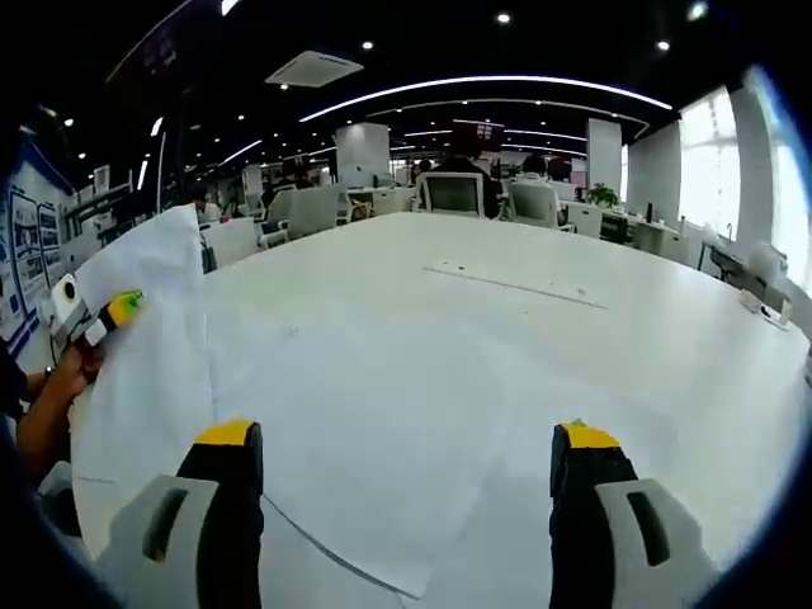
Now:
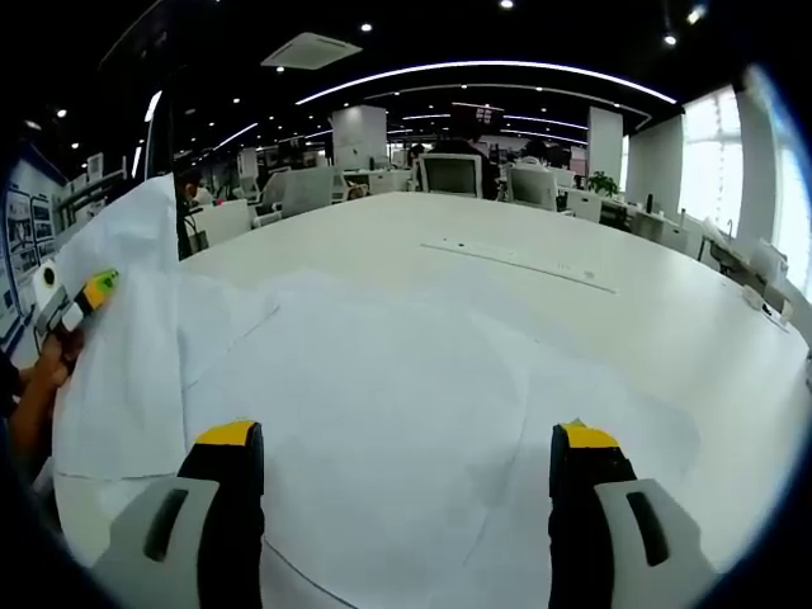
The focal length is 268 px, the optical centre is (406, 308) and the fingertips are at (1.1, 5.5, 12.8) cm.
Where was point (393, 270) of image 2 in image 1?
[399, 294]
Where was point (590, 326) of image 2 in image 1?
[581, 343]
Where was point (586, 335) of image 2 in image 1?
[577, 352]
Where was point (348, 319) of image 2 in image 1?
[358, 340]
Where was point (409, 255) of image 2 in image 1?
[412, 279]
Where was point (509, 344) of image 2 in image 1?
[504, 362]
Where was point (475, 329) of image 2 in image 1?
[473, 348]
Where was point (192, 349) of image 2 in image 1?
[215, 368]
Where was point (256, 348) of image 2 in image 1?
[274, 366]
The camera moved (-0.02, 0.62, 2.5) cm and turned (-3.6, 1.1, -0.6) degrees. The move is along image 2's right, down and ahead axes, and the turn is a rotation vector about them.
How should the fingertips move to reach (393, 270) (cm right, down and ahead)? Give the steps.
Same point in image 1: (399, 294)
Lens distortion: small
Corrected for the turn = (399, 294) rotated by (3.6, -1.1, 0.6) degrees = (394, 277)
Shift in y = 277 − 270 = 7 px, too small to triangulate
Depth by eye ≈ 31.2 cm
Right of the camera = (x − centre x) × depth ÷ focal length = (393 − 406) × 31.2 ÷ 268 = -1.5 cm
Down from the camera = (y − centre y) × depth ÷ focal length = (270 − 308) × 31.2 ÷ 268 = -4.4 cm
Offset = (right, down, depth) − fingertips = (-1.5, -4.4, 31.2) − (1.1, 5.5, 12.8) = (-2.6, -9.9, 18.4) cm
Between the fingers? no
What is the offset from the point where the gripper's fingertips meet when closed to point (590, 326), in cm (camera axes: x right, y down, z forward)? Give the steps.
Same point in image 1: (581, 343)
Lens distortion: too large to triangulate
Depth by eye ≈ 20.8 cm
Right of the camera ≈ 17.3 cm
Down from the camera ≈ 1.8 cm
Offset = (right, down, depth) − fingertips = (17.3, 1.8, 20.8) − (1.1, 5.5, 12.8) = (16.2, -3.7, 8.0) cm
Between the fingers? no
